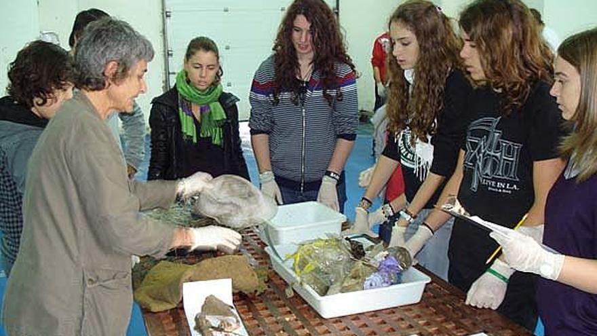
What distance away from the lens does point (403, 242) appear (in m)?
1.90

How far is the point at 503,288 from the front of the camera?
1.45 m

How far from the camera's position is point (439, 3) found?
628 centimetres

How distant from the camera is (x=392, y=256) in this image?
1.50 metres

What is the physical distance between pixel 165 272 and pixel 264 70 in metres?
1.08

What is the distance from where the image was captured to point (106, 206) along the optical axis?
46.8 inches

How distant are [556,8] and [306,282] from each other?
4.21 metres

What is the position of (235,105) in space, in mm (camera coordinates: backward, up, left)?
(-2553, 263, 265)

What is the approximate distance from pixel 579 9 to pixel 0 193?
4.54 m

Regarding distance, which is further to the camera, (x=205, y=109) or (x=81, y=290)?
(x=205, y=109)

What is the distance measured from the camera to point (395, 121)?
2012mm

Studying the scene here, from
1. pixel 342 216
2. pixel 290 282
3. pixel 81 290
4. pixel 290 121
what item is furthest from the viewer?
pixel 290 121

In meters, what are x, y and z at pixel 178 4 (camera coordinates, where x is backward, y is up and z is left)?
(-7.02, 1.90, 1.40)

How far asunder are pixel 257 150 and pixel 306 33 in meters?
0.50

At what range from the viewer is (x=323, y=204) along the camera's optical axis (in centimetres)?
214

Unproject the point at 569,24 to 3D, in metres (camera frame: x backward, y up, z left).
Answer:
(-4.82, 1.14, -2.16)

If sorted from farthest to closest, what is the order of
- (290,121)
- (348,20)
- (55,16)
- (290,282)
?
1. (348,20)
2. (55,16)
3. (290,121)
4. (290,282)

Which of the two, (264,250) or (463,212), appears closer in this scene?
(463,212)

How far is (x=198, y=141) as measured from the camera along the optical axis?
2459 millimetres

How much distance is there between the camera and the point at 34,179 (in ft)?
4.04

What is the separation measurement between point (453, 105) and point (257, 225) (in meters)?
0.71

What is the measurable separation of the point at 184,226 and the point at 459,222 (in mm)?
808
